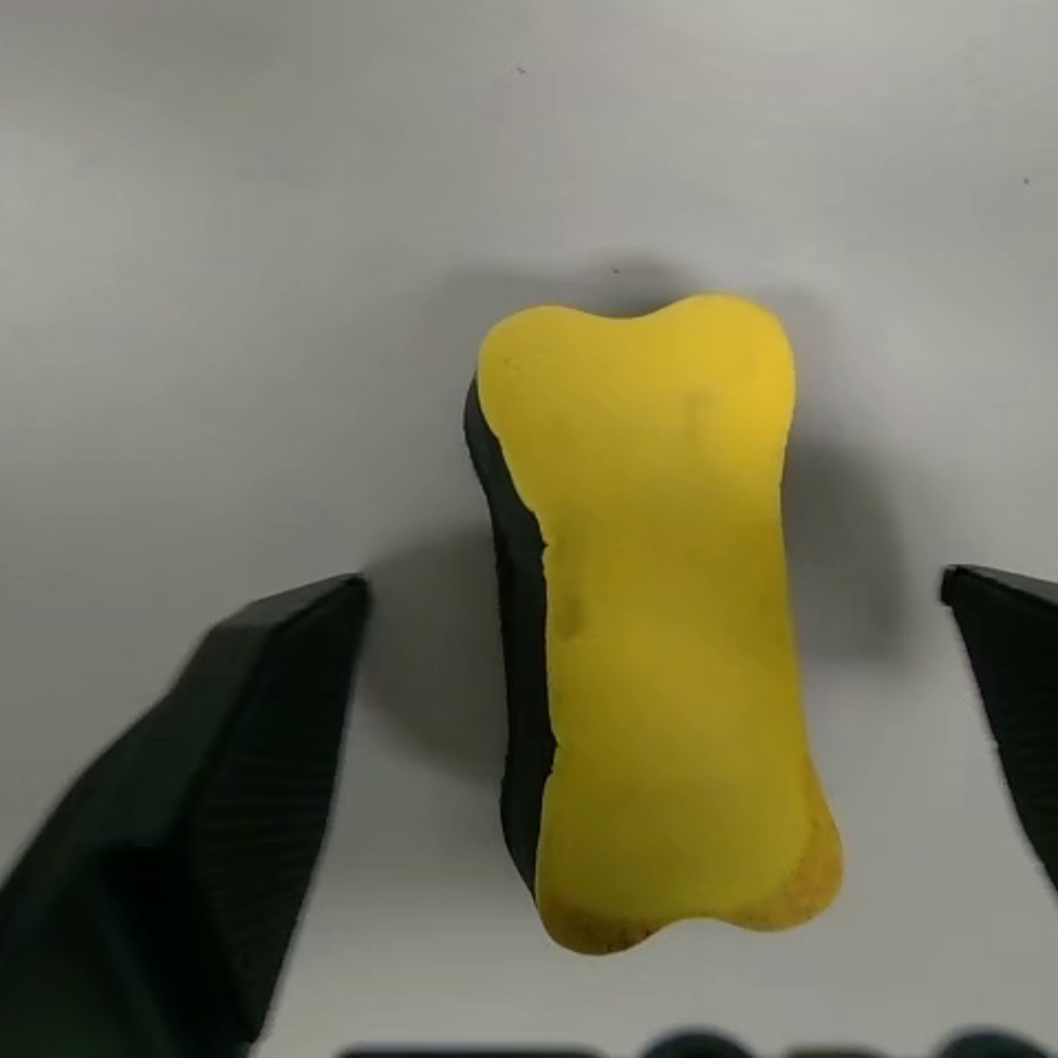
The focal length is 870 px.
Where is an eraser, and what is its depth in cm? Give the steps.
Pixel: (662, 640)
Opposite edges: (620, 319), (679, 920)
Apparent size = √((679 - 620)² + (920 - 319)²) = 604 px
Real size ≈ 6.3 cm
Depth = focal length × real size / apparent size = 870 × 6.3 / 604 = 9.1 cm
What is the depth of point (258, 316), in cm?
10.2
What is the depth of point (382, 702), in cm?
10.3
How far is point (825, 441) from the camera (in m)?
0.112
